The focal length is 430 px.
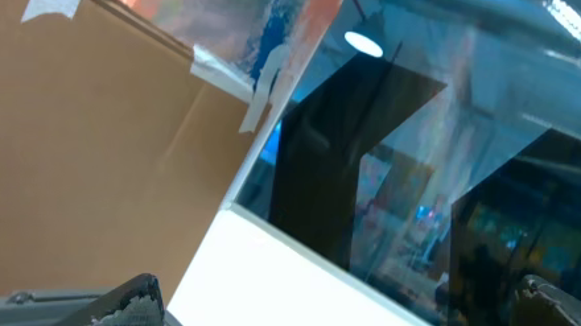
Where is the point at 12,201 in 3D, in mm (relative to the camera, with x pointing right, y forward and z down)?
(-339, 562, 46)

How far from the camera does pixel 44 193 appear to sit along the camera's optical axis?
0.59 metres

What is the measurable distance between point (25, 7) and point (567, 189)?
0.82 metres

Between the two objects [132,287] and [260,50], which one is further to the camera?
[260,50]

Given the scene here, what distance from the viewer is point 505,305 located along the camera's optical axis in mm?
725

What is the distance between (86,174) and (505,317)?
2.338ft

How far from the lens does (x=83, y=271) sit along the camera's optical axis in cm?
70.8

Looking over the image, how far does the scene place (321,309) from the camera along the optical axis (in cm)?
84.5

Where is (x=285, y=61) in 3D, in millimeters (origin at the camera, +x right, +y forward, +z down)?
(-8, 886, -210)

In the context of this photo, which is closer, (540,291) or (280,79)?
(540,291)

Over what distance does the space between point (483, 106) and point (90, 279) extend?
750 mm

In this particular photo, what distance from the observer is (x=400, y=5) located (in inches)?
34.80

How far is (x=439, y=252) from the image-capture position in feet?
2.56

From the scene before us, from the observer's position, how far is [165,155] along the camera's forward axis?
2.410ft

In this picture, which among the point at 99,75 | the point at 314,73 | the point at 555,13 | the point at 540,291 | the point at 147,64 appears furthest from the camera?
the point at 314,73

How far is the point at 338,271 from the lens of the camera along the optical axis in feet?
2.80

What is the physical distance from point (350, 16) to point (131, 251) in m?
0.65

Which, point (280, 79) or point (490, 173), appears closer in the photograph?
point (490, 173)

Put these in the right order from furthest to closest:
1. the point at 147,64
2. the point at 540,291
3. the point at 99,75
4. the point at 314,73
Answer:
1. the point at 314,73
2. the point at 147,64
3. the point at 99,75
4. the point at 540,291

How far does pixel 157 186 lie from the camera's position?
754mm

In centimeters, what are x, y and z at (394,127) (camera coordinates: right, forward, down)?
(21.1, 85.3, -7.2)

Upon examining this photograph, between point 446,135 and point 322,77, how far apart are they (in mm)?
300

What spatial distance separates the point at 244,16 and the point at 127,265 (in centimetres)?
47.8
